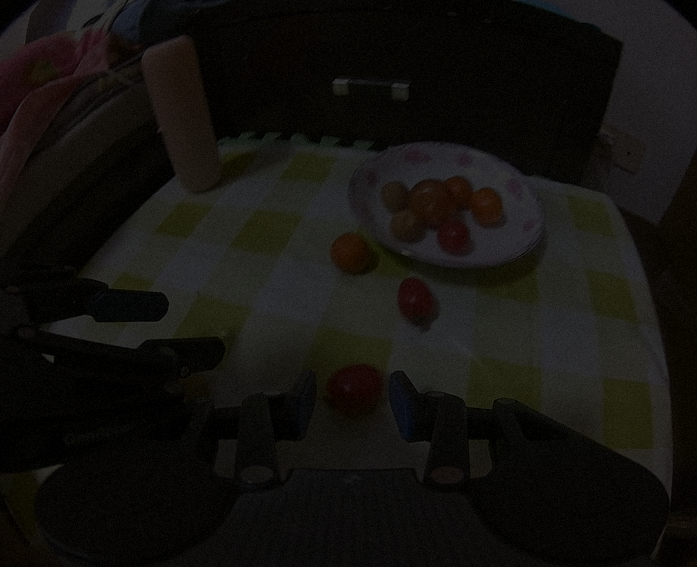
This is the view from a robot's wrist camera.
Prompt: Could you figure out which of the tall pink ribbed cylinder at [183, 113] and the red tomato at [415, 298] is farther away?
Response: the tall pink ribbed cylinder

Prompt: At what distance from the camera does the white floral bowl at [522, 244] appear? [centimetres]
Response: approximately 23.5 centimetres

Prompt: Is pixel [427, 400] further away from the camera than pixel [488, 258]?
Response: nope

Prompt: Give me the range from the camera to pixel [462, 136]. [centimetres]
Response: approximately 33.7 centimetres

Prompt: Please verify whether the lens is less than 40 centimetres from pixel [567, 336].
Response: yep

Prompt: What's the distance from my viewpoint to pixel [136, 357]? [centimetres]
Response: approximately 10.0 centimetres

